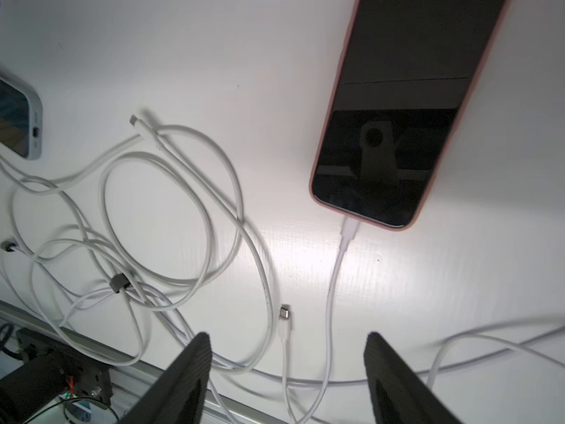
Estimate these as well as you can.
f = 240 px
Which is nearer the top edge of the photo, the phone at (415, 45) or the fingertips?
the phone at (415, 45)

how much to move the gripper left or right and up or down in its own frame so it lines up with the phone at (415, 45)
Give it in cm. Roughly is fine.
7 cm right, 10 cm up

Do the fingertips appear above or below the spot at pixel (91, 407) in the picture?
above

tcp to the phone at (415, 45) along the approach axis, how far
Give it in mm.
96 mm

